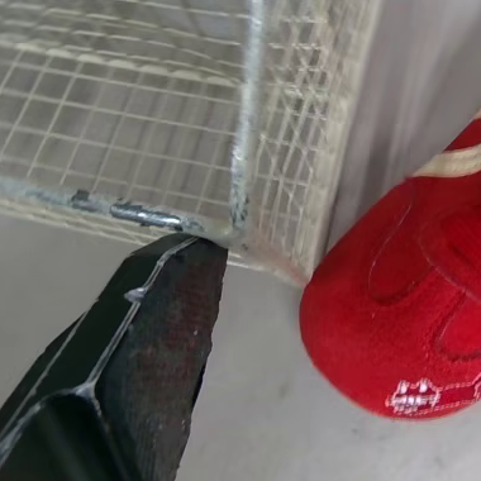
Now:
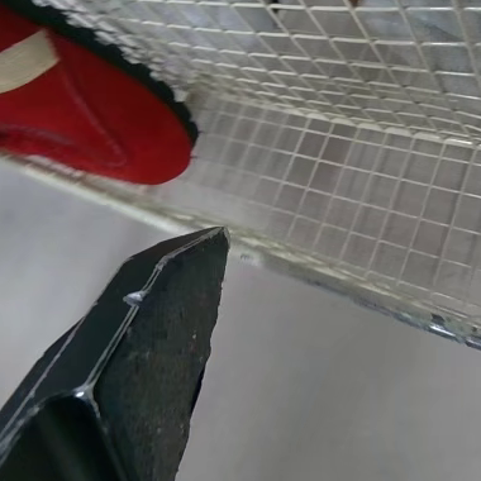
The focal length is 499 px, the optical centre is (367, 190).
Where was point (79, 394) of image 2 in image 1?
on the gripper
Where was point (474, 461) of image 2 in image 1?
hidden
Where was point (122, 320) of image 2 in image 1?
on the gripper
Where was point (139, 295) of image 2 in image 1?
on the gripper
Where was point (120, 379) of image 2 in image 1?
on the gripper
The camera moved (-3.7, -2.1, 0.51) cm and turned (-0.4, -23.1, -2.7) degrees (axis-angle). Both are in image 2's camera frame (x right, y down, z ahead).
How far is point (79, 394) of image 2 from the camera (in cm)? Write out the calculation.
Match in image 1: it moves with the camera, so can't triangulate
Depth ≈ 5.5 cm
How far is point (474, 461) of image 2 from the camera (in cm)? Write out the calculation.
Match in image 1: hidden, so can't triangulate
Depth ≈ 17.3 cm
